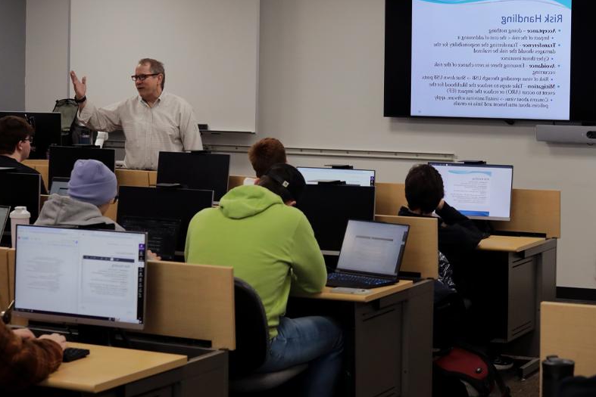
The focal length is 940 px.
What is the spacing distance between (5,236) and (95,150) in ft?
3.58

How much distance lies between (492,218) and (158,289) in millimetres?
3063

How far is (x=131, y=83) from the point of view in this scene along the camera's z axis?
26.5 ft

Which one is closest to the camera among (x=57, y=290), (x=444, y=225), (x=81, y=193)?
(x=57, y=290)

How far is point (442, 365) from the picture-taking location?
179 inches

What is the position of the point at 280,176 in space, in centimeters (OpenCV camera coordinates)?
(-7, -9, 386)

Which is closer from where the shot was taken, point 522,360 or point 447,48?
point 522,360

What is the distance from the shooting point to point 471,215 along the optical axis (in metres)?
5.77

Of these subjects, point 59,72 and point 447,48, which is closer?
point 447,48

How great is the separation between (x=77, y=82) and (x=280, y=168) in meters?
2.78

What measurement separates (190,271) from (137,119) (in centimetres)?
361

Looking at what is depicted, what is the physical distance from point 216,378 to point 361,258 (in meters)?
1.33

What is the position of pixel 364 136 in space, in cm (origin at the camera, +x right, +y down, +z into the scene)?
(54, -50, 763)

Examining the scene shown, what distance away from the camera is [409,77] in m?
7.37

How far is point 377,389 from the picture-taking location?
3.95 meters

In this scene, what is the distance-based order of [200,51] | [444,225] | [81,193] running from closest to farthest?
[81,193], [444,225], [200,51]

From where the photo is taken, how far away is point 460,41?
718 centimetres

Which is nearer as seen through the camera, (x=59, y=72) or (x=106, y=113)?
(x=106, y=113)

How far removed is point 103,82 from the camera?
8.18 m

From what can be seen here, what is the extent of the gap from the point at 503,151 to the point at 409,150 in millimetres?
748

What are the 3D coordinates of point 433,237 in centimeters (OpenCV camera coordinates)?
(60, 18, 419)

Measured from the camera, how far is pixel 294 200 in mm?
3904

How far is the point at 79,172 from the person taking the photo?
3.68 m
